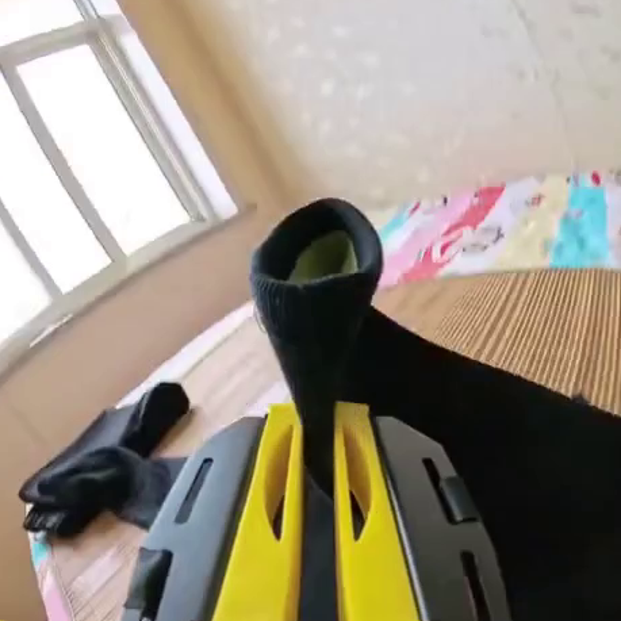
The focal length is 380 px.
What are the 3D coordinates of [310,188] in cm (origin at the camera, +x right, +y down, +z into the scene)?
(0.1, -66.5, 206.6)

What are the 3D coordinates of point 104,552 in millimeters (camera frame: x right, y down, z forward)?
(-331, 356, 457)

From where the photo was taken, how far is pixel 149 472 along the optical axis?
0.562 meters

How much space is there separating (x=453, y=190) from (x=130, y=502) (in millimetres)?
1635

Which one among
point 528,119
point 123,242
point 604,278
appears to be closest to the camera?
point 604,278

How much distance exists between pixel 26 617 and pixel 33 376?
114.1 cm

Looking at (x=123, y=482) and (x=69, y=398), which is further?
(x=69, y=398)

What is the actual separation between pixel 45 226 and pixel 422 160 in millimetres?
1693

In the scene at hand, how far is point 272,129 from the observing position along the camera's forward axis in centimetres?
200.1

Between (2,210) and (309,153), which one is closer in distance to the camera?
(2,210)

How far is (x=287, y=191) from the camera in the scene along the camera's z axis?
2171mm

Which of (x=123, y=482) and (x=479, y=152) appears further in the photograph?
(x=479, y=152)

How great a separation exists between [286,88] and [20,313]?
1622 millimetres

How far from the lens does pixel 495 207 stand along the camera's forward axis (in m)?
1.182

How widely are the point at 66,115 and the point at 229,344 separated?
5.190 ft

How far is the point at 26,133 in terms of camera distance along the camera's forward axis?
4.806 feet

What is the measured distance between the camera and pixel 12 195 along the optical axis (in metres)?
1.425

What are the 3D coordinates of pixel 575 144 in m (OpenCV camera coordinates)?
(0.942, -0.673, 1.172)

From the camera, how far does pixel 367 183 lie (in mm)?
1841

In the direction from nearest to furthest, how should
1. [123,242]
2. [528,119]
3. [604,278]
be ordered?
[604,278] → [528,119] → [123,242]

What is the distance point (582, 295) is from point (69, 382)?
1.741 metres

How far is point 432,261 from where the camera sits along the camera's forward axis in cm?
95.9

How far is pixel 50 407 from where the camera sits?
4.434 feet
